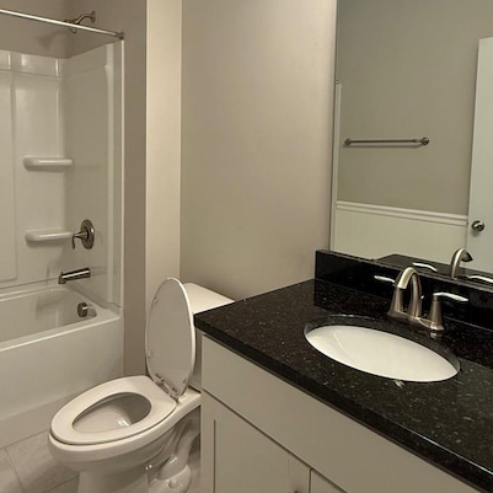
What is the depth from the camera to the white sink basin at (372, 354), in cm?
108.8
